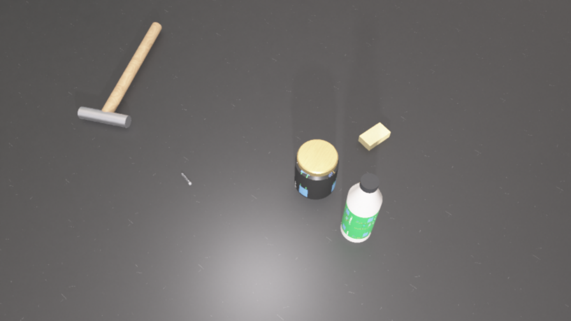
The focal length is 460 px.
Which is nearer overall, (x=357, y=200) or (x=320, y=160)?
(x=357, y=200)

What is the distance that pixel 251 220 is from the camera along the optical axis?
2.911 feet

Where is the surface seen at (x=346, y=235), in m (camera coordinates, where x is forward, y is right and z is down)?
(0.859, 0.113, 0.140)

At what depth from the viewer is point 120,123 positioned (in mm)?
992

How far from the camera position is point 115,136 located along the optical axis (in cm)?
99.6

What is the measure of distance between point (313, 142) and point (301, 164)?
0.180 ft

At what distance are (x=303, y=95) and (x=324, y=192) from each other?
27.3 centimetres

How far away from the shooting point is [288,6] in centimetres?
123.1

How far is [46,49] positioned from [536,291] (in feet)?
3.905

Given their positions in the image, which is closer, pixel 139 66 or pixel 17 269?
pixel 17 269

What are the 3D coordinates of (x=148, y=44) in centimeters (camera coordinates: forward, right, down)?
(112.2, -33.1, -28.0)

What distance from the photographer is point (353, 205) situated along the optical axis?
0.764 meters

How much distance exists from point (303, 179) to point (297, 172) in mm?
16

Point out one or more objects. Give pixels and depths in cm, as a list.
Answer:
- bottle (361, 209): 75.8 cm
- block (374, 136): 97.4 cm
- hammer (122, 86): 104.3 cm
- jar (316, 169): 83.2 cm

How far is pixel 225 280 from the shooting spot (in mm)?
822

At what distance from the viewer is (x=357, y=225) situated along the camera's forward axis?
2.638ft

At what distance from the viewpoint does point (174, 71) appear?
3.610ft

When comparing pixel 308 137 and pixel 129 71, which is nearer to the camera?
pixel 308 137
